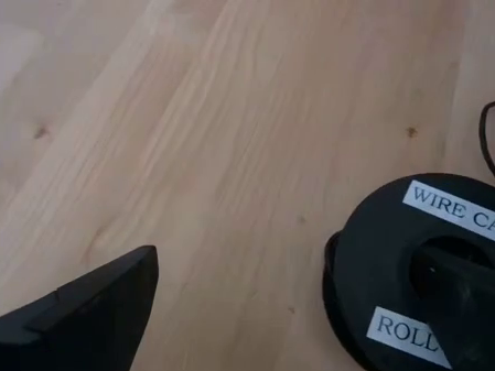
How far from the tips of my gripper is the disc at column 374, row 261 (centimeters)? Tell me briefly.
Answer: approx 2.6 cm
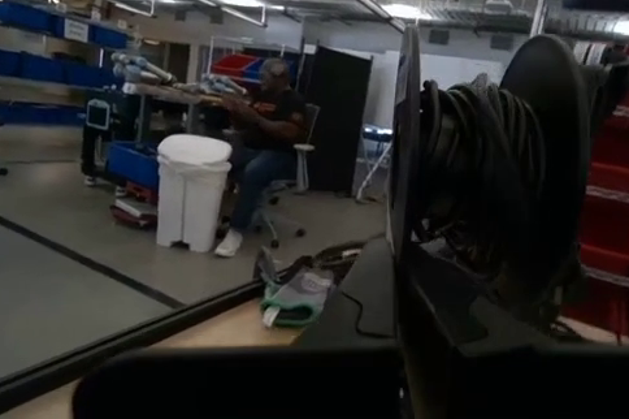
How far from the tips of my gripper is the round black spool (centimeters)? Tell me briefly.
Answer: approx 4.1 cm
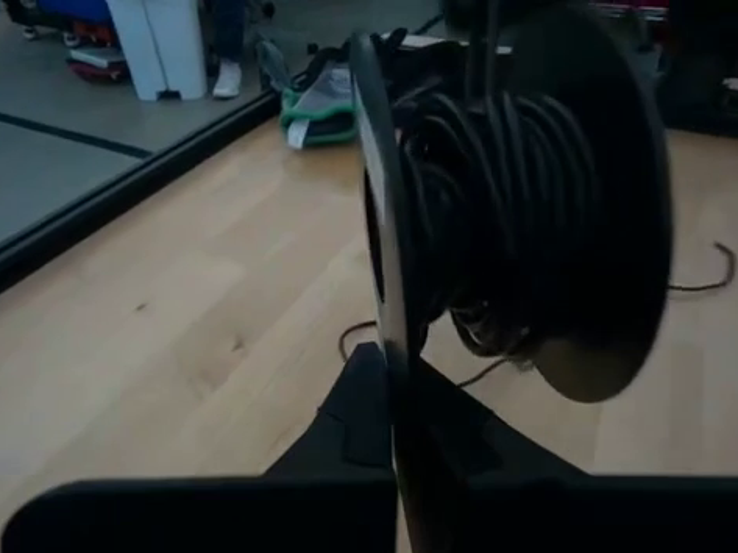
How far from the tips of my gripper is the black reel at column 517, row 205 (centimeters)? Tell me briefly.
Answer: approx 4.4 cm
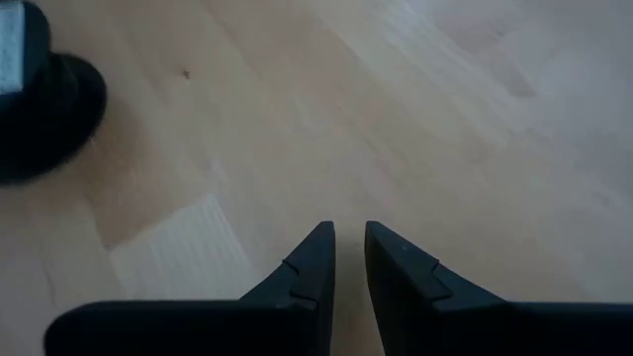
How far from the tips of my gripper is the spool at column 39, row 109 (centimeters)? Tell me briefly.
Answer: approx 11.9 cm
